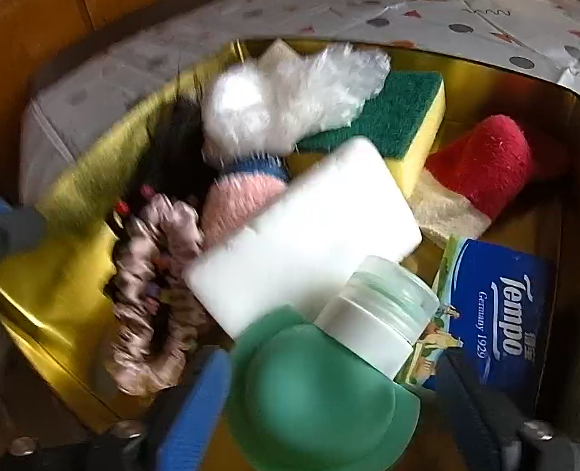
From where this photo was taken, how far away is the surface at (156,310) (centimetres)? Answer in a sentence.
Seen from the camera, the surface at (156,310) lies at a depth of 16.0cm.
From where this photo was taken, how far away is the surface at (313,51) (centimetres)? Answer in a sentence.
Seen from the camera, the surface at (313,51) lies at a depth of 27.8cm.
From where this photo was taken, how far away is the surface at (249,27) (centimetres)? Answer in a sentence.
Seen from the camera, the surface at (249,27) lies at a depth of 45.3cm.
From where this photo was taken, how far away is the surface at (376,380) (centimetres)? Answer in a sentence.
Seen from the camera, the surface at (376,380) lies at a depth of 12.2cm.
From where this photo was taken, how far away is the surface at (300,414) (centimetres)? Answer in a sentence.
Seen from the camera, the surface at (300,414) lies at a depth of 11.7cm.
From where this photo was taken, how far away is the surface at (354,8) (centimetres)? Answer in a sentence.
Seen from the camera, the surface at (354,8) lies at a depth of 44.9cm.
